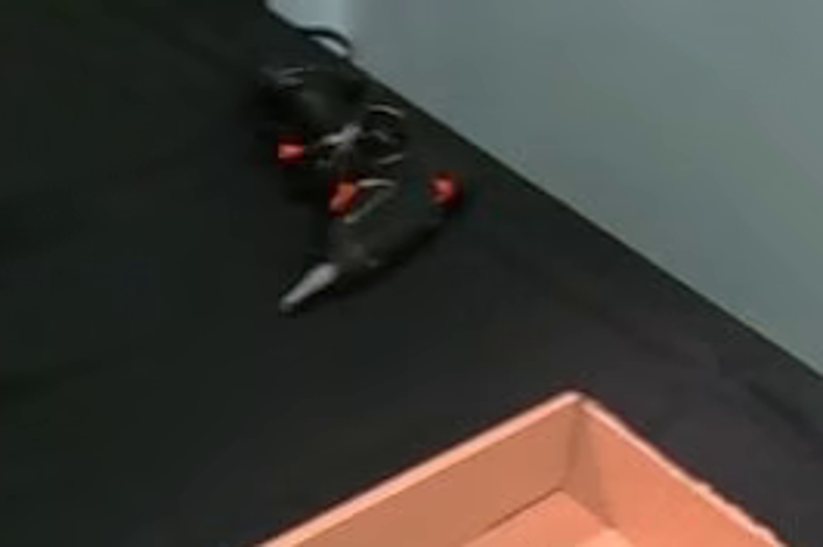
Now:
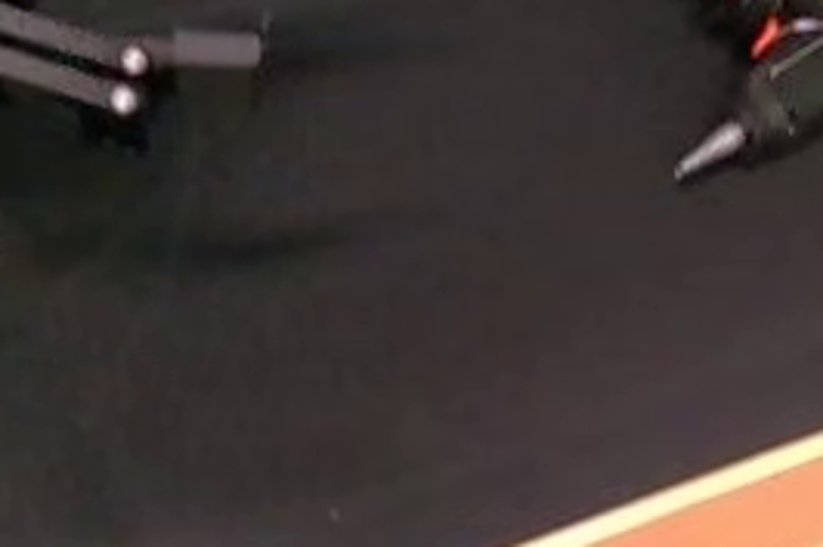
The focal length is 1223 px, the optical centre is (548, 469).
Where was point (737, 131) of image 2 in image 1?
[329, 269]
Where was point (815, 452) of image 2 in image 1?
[415, 482]
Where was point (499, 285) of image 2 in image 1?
[148, 412]
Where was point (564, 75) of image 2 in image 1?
[179, 244]
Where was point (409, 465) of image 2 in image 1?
out of view
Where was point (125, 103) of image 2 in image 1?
out of view
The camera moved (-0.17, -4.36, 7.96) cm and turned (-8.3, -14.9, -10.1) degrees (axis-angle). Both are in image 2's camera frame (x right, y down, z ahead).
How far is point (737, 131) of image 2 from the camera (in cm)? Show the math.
Match in image 1: (329, 269)
Lens distortion: small
Corrected for the turn = (329, 269) rotated by (8.3, 14.9, 10.1) degrees = (702, 76)
Shift in y = 76 - 131 = -55 px
Pixels from centre = 76 - 469 = -393 px
Depth = (focal length * move down - pixels from centre * move ahead) / shift = (1223 * (-4.36) - (-393) * 7.96) / (-55) = (-5332.28 - (-3128.28)) / (-55) = -2204 / (-55) = 40.1 cm
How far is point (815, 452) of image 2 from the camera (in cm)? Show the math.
Match in image 1: (415, 482)
Lens distortion: small
Corrected for the turn = (415, 482) rotated by (8.3, 14.9, 10.1) degrees = (750, 308)
Shift in y = 308 - 452 = -144 px
Pixels from centre = 308 - 469 = -161 px
Depth = (focal length * move down - pixels from centre * move ahead) / shift = (1223 * (-4.36) - (-161) * 7.96) / (-144) = (-5332.28 - (-1281.56)) / (-144) = -4050.72 / (-144) = 28.1 cm
